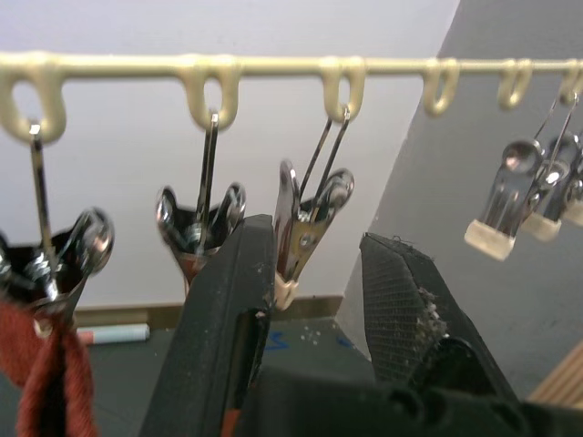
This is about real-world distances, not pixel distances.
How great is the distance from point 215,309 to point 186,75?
0.102 m

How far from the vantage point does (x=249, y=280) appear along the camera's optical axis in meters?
0.071

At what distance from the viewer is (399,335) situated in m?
0.073

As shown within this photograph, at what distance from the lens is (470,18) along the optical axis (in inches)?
29.57

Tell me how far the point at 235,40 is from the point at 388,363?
702 millimetres

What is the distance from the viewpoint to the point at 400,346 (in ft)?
0.237

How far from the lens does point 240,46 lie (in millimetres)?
671

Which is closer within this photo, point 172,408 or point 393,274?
point 172,408

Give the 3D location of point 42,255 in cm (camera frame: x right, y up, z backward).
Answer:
(-9.6, -1.4, -13.6)

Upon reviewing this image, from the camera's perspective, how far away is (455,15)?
780 millimetres

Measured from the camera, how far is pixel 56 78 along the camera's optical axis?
127 mm

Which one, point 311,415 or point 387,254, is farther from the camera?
point 387,254

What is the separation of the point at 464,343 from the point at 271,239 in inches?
1.78

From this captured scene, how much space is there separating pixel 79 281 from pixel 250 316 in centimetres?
10.5

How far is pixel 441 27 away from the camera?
31.15 inches

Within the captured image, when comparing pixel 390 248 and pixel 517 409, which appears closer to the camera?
pixel 517 409

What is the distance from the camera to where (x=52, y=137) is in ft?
0.469

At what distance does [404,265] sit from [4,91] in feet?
0.472

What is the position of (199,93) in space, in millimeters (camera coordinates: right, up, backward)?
(-36, 49, -140)

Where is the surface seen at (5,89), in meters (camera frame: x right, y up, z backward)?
(-0.100, 0.045, -0.124)
